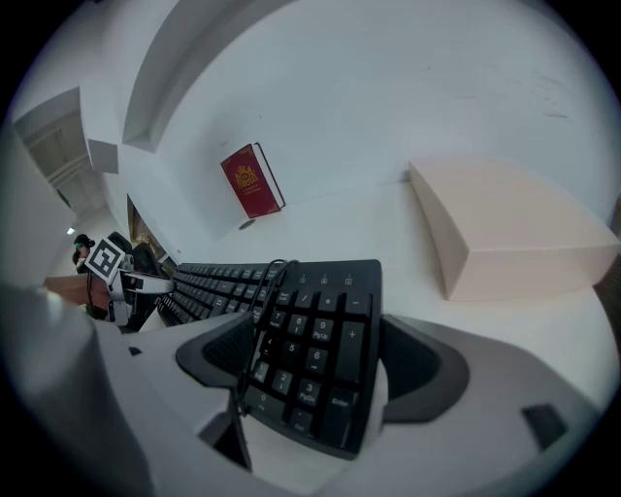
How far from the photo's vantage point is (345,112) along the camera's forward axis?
0.869ft

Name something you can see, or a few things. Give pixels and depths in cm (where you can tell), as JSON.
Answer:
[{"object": "keyboard", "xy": [224, 281], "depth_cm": 13.5}, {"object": "thin black cable", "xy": [267, 281]}]

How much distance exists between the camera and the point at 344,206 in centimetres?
32.1

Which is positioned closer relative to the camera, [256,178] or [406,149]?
[406,149]

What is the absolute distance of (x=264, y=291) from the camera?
116 millimetres

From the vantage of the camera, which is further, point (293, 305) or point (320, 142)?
point (320, 142)

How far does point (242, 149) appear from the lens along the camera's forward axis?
35.7 cm

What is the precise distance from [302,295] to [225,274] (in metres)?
0.090

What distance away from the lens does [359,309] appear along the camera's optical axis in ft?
0.304

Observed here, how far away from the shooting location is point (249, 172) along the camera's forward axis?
0.400 metres

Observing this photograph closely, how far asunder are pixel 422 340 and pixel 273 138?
491 mm

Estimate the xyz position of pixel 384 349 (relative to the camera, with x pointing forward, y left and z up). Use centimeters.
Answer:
(8.0, -4.8, -7.0)

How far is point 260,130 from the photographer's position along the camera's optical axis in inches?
13.68

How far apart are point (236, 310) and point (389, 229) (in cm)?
22.2

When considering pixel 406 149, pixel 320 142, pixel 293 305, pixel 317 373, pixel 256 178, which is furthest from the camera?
pixel 256 178

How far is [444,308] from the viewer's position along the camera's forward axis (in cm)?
9.6

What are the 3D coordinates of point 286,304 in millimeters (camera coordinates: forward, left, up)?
(105, 20, -45)

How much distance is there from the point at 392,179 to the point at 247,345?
0.418 m
